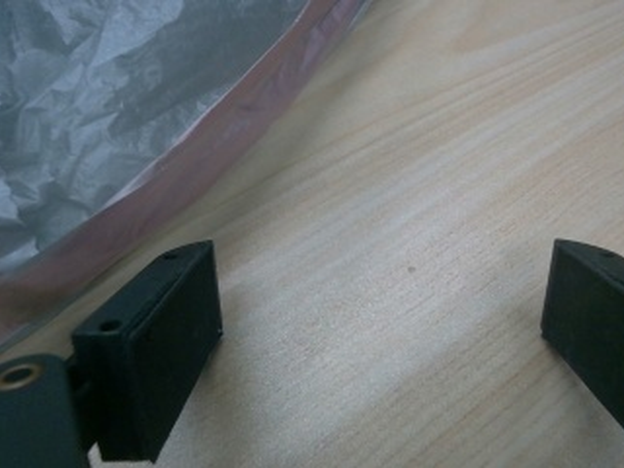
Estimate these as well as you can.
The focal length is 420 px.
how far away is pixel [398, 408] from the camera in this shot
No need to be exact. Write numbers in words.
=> ten centimetres
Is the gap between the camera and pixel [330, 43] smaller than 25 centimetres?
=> yes
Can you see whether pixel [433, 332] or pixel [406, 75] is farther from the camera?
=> pixel [406, 75]
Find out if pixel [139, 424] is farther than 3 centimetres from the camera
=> yes
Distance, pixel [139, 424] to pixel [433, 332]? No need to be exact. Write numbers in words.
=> seven centimetres
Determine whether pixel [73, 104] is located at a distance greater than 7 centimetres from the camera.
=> yes
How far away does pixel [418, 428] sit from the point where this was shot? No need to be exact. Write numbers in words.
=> nine centimetres
